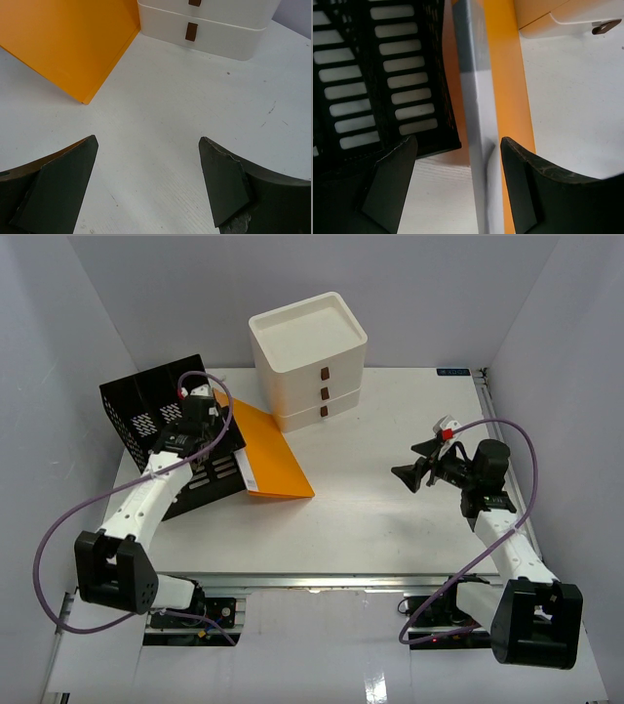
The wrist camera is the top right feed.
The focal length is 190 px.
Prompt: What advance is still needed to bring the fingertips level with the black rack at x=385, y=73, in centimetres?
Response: 14.2 centimetres

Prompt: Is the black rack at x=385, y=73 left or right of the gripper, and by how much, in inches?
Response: 4.3 inches left

